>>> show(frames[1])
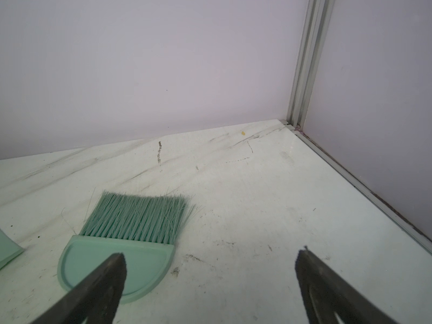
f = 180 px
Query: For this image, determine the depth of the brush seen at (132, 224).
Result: 0.226 m
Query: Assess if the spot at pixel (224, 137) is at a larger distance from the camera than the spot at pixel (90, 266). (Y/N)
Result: Y
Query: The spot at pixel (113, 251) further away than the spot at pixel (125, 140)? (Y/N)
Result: N
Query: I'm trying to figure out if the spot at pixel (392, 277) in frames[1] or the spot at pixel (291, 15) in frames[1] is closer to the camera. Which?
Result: The spot at pixel (392, 277) in frames[1]
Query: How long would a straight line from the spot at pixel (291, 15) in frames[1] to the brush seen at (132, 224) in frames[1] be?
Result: 0.444 m
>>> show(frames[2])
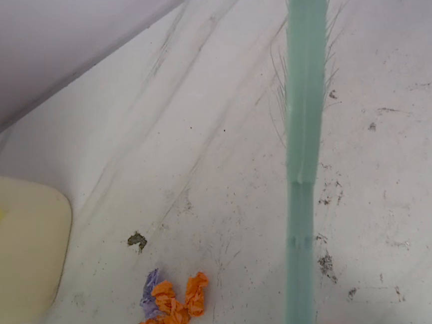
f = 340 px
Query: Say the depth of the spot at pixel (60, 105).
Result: 0.613 m
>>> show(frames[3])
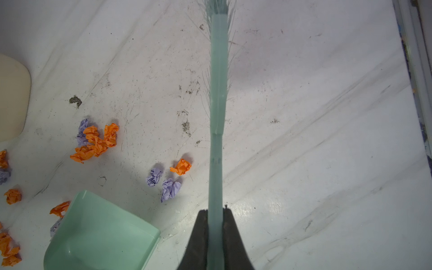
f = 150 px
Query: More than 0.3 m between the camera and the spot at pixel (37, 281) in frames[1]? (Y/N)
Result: N
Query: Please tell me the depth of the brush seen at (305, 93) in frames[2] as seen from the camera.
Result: 0.088 m
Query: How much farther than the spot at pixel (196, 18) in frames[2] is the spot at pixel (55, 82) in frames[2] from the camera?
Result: 0.159 m
